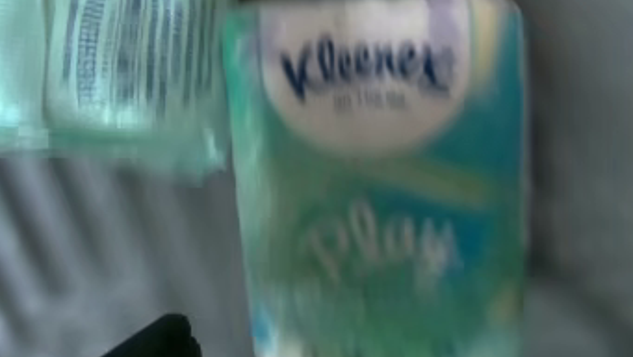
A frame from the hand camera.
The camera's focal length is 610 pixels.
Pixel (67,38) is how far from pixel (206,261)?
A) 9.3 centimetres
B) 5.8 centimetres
B) 5.8 centimetres

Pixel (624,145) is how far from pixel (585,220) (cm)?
1.9 centimetres

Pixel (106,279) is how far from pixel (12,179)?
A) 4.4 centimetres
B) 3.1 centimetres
B) 3.1 centimetres

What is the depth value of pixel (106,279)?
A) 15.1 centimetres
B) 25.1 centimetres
A) 15.1 centimetres

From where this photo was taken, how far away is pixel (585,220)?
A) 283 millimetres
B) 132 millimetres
B) 132 millimetres

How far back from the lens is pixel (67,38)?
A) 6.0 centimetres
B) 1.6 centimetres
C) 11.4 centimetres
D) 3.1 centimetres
C) 11.4 centimetres

